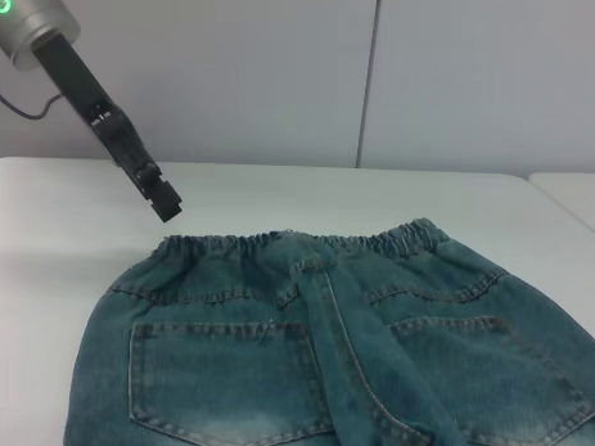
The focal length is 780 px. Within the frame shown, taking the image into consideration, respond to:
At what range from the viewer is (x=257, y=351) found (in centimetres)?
48.1

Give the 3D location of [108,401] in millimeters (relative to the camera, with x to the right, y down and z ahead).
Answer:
(-103, 97, 422)

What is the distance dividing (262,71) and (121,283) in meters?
0.332

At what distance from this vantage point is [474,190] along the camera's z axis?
81.5cm

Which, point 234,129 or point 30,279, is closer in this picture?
point 30,279

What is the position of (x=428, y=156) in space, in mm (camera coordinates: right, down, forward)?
(144, -73, 858)

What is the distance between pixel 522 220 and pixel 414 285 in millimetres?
221

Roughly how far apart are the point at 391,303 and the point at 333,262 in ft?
0.169

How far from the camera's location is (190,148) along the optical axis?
827 millimetres

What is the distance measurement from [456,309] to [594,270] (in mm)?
170

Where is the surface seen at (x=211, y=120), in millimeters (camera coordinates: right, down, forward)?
(-89, -107, 815)

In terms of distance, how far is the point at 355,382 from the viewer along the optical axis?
426mm

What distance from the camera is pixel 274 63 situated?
793mm

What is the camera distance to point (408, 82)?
81.5cm

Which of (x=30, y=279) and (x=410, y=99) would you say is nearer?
(x=30, y=279)

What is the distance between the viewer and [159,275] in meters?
0.554

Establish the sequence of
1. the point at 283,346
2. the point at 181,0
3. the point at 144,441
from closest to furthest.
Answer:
the point at 144,441 < the point at 283,346 < the point at 181,0

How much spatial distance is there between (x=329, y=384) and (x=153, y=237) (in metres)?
0.258

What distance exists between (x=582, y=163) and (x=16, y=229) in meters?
0.603

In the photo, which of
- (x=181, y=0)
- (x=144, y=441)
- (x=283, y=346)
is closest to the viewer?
(x=144, y=441)

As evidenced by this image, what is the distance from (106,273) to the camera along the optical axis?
57.2 cm

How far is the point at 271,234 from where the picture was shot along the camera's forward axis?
23.82 inches

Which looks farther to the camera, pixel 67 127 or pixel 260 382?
pixel 67 127
